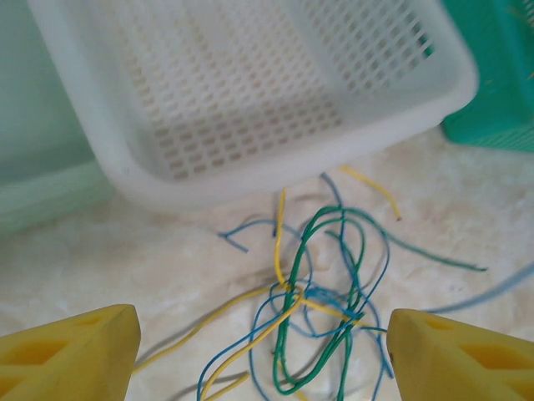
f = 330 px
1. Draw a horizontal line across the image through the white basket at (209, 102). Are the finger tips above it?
No.
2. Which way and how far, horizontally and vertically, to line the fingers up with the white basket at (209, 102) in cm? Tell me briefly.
Roughly 4.6 cm left and 2.7 cm up.
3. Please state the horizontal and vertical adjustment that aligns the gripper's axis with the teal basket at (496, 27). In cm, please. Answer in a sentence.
19.8 cm right and 8.5 cm up should do it.
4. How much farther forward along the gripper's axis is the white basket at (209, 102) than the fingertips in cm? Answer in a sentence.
That'd be 21.5 cm.
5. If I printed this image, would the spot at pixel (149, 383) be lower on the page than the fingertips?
Yes.
